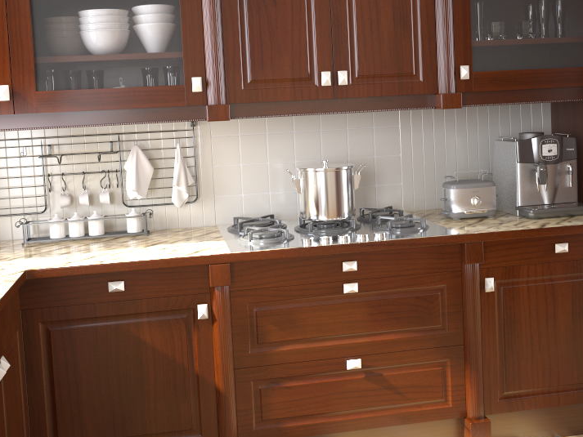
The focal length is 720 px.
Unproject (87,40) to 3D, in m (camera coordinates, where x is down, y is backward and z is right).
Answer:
(-0.60, -2.39, -0.69)

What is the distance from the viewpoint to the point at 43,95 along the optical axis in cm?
239

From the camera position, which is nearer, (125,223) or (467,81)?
(467,81)

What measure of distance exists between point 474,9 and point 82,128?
159 centimetres

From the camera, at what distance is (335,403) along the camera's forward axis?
2.61 meters

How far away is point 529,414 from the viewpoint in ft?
9.11

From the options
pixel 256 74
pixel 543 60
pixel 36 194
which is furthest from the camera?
pixel 36 194

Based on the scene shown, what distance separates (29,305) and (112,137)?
0.82 m

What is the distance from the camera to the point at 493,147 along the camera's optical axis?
3197mm

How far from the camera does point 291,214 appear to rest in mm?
3078

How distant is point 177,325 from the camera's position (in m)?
2.47

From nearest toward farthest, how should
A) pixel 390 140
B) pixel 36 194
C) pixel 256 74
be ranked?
1. pixel 256 74
2. pixel 36 194
3. pixel 390 140

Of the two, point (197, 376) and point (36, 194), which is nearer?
point (197, 376)

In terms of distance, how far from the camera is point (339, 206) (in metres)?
2.71

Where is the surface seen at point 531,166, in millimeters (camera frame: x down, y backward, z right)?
(-207, -2853, 944)

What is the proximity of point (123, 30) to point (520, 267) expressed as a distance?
164 cm

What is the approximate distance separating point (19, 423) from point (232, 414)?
27.0 inches

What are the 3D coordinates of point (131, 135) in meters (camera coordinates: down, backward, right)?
(-0.34, -2.91, -0.65)

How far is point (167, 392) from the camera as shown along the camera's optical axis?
98.2 inches

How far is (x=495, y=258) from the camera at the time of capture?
8.67 feet

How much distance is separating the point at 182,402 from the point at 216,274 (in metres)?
0.46

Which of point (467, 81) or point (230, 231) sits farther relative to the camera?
point (230, 231)

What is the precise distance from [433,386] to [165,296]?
1017 mm
